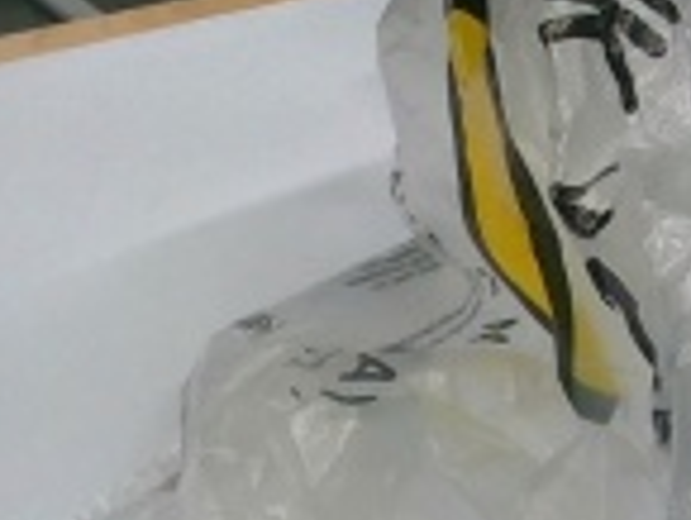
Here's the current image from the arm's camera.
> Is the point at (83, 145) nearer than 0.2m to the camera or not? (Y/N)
N.
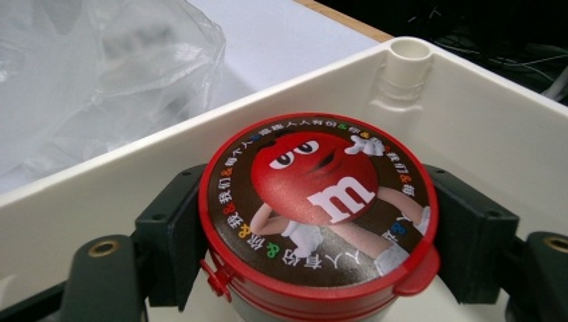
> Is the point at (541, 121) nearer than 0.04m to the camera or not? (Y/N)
N.
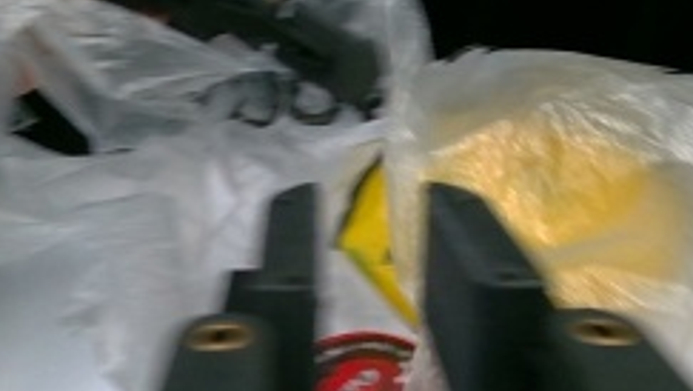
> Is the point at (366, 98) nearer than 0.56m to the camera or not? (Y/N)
Y.
